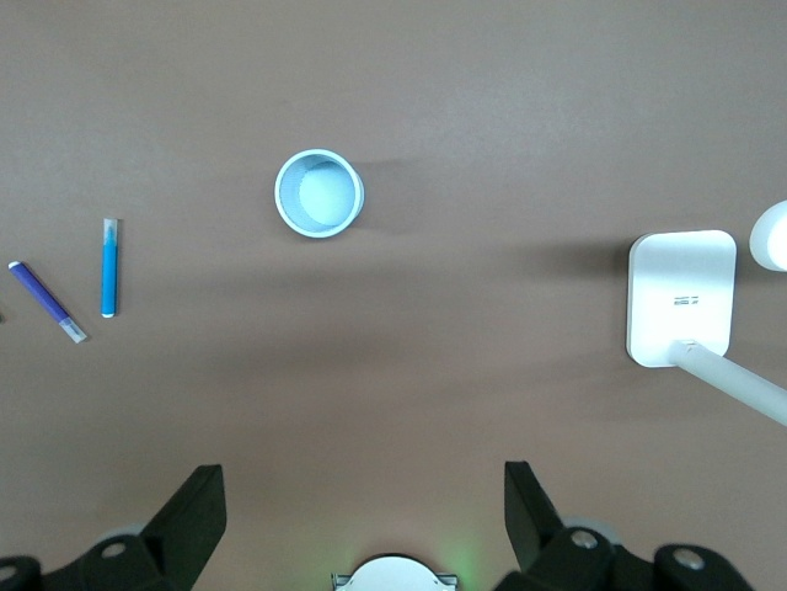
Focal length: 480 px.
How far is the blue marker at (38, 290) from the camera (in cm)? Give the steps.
Actual span ≈ 13.2 cm
Edge pixels: (13, 263), (83, 340)
Span in the image = √((83 − 13)² + (340 − 263)²) = 104 px
Depth = focal length × actual span ÷ span in the image = 480 × 13.2 ÷ 104 = 60.9 cm
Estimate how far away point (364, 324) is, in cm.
62.3
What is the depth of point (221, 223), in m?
0.605
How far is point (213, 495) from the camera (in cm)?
14.1
